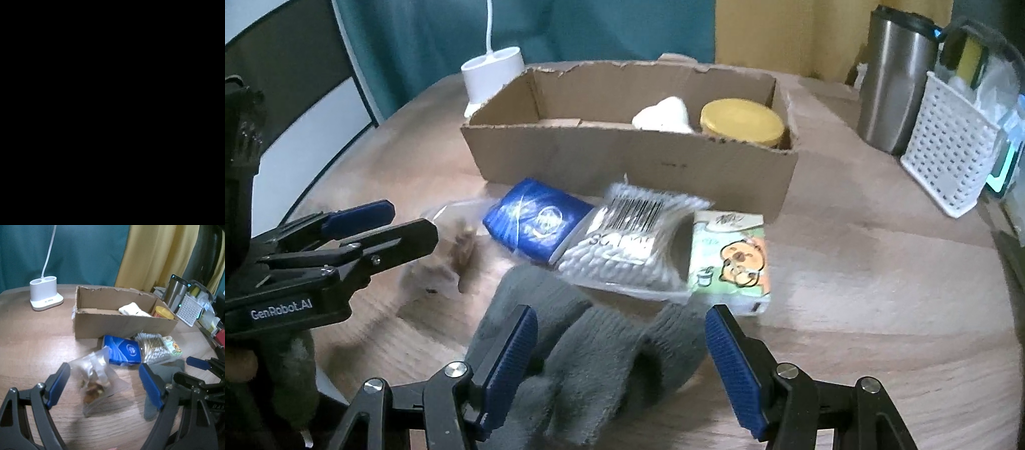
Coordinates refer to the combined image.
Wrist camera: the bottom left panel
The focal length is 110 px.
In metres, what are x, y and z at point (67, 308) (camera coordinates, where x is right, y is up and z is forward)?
(-0.127, 0.083, 0.273)

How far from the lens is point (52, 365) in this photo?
15.1 centimetres

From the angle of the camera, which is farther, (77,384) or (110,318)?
(110,318)

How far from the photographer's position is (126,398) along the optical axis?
14.6 centimetres

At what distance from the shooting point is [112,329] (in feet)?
0.677

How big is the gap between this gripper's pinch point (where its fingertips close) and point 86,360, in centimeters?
2.4

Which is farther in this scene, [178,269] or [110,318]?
[178,269]

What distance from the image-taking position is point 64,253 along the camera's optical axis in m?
0.294

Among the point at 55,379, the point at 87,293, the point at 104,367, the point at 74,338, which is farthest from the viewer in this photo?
the point at 87,293

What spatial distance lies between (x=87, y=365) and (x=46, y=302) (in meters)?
0.243

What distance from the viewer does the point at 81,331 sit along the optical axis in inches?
7.56

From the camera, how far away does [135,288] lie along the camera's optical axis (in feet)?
1.741

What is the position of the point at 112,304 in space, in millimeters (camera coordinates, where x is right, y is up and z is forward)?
(3, 94, 294)

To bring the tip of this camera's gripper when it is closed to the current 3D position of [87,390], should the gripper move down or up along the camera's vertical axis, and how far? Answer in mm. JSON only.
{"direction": "down", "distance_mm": 35}

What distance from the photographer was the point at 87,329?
0.630ft

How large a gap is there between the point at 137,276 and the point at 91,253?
0.256 m

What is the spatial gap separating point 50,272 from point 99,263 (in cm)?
22.1

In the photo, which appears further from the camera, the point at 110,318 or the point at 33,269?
the point at 33,269

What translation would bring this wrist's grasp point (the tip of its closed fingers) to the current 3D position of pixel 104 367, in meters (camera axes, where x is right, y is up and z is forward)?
(0.002, -0.004, -0.001)

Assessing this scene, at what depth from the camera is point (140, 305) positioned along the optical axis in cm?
31.8

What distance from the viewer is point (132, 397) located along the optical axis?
14.9cm

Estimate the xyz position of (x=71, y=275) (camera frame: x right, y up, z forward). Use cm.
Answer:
(-17.7, 27.7, 38.5)

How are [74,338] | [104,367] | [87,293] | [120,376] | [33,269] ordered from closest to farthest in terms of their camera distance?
[104,367] → [120,376] → [74,338] → [87,293] → [33,269]

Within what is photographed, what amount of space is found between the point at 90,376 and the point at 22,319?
0.775ft

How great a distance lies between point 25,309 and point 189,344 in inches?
21.11

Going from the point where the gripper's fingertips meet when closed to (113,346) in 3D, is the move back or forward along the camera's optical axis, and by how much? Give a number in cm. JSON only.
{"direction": "forward", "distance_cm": 5.9}

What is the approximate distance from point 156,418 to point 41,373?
0.664 feet
